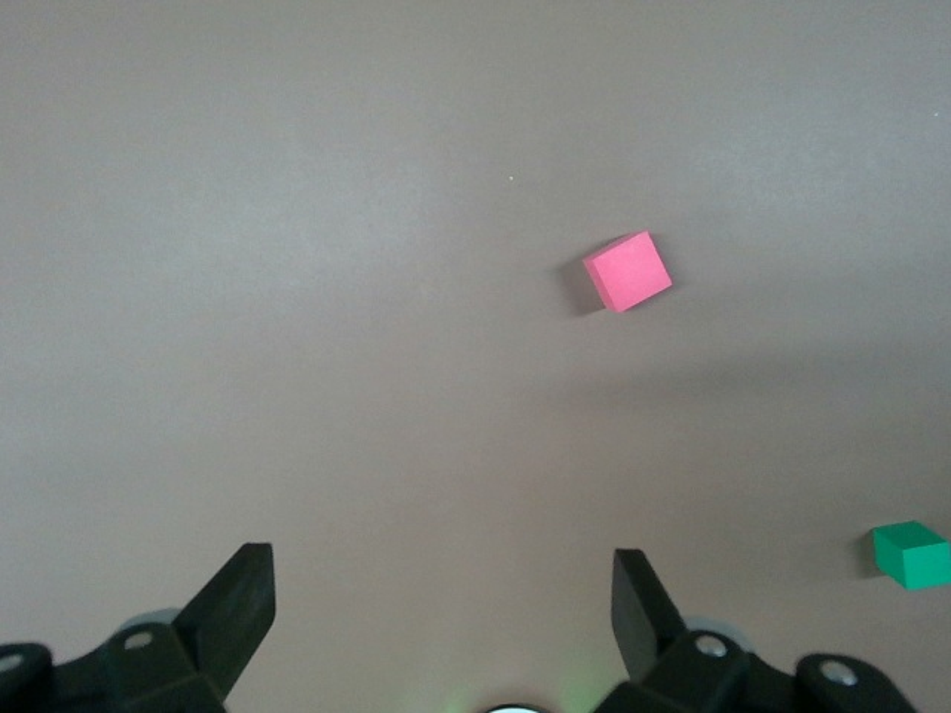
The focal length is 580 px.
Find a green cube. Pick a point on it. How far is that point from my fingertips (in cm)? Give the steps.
Where the fingertips would meet: pixel (444, 580), depth ≈ 16.4 cm
Green cube: pixel (913, 556), depth ≈ 61.6 cm
Forward = object depth - fingertip depth = 61.6 - 16.4 = 45.2 cm
Right of the fingertips ≈ 47.8 cm
Down from the fingertips ≈ 14.7 cm
Straight-line distance = √(forward² + right² + down²) = √(45.2² + 47.8² + 14.7²) = 67.4 cm
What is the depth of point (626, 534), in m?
0.673
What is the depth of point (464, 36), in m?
0.580
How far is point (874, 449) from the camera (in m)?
0.646
